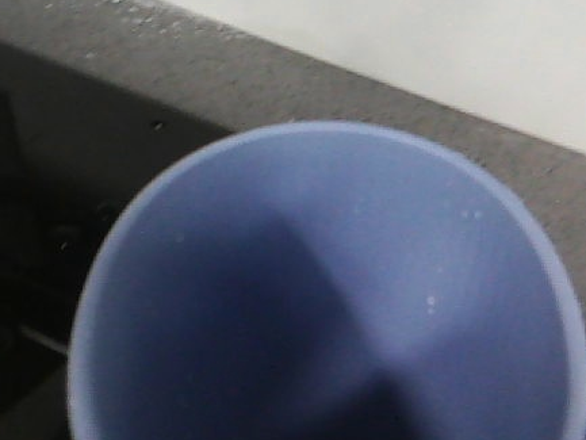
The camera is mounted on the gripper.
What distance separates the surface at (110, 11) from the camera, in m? 0.427
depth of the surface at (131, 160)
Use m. 0.333
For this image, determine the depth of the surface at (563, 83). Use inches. 14.3
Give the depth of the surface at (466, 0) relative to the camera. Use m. 0.353
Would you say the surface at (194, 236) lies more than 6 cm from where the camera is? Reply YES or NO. YES
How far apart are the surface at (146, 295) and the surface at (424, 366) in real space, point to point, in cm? 6.0
